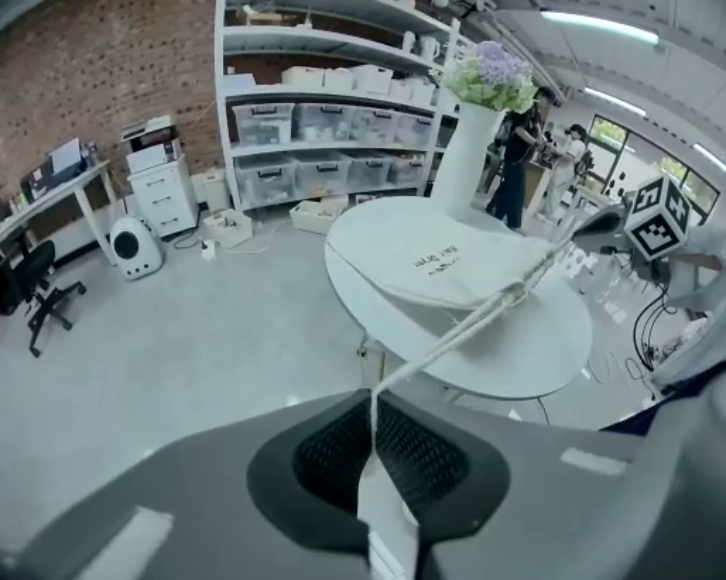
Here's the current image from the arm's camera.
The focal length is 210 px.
(1) what is distance of pixel x=383, y=210 to the camera
Give it in inches.
Solution: roughly 15.7 inches
(2) Depth estimate for pixel x=377, y=148, please. Give it in inches.
Solution: roughly 75.2 inches
(3) What's the distance from my viewpoint to pixel x=356, y=143 in inches?
Solution: roughly 62.8 inches
(4) Determine whether pixel x=489, y=402 is positioned at a distance of less than 20 inches from the camera. (yes/no)
Solution: no
(5) In this image, which is closer: pixel x=404, y=182 or pixel x=274, y=287?
Solution: pixel x=274, y=287
(6) What's the length of the vector from pixel x=404, y=182 to pixel x=382, y=254 in inches?
Solution: roughly 83.8 inches
